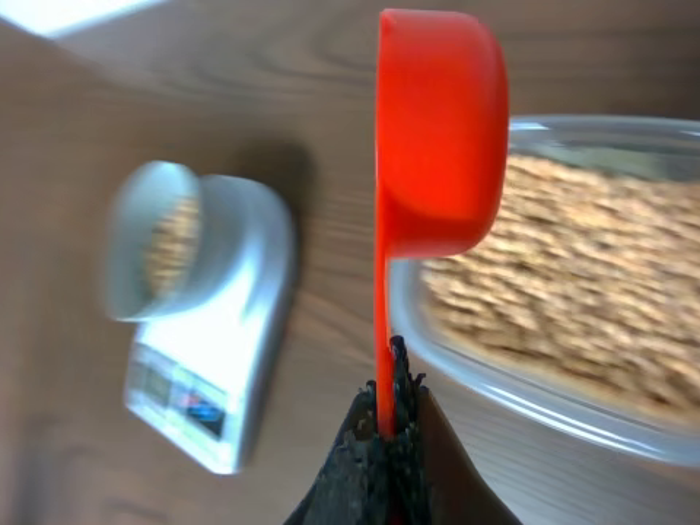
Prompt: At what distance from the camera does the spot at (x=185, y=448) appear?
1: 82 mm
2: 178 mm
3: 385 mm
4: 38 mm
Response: 3

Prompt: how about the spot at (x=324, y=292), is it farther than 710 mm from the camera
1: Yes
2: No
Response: 2

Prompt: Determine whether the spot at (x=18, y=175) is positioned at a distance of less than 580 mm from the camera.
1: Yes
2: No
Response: 2

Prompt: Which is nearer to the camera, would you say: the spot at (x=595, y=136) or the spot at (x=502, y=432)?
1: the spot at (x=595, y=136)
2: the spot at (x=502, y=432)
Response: 1

